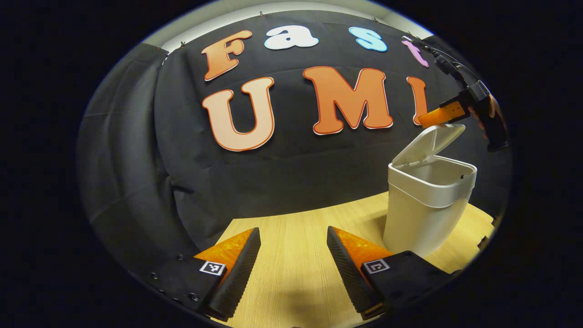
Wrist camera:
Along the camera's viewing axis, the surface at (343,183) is 58.7 centimetres out.
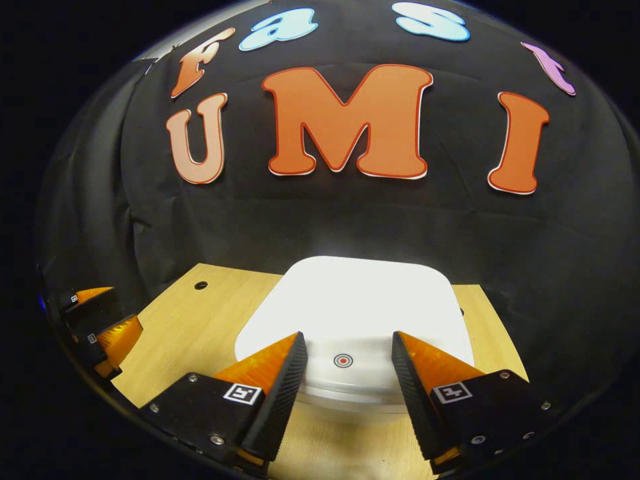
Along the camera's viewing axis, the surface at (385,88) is 29.6 centimetres out.
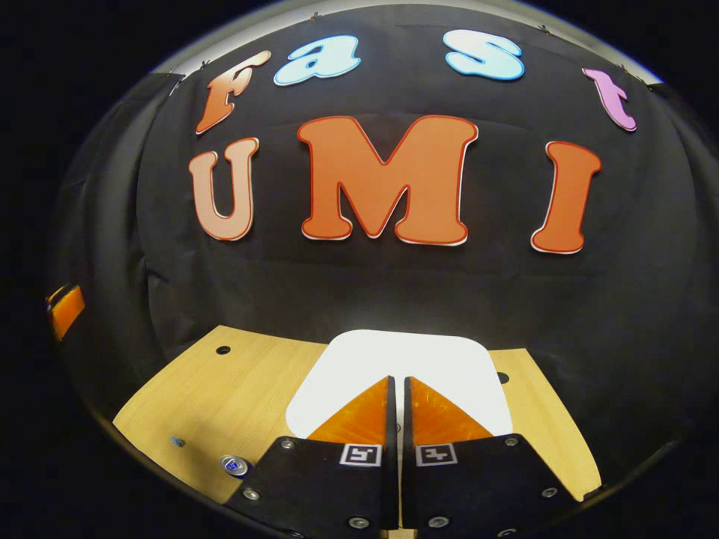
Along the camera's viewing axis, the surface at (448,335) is 57.8 centimetres out.
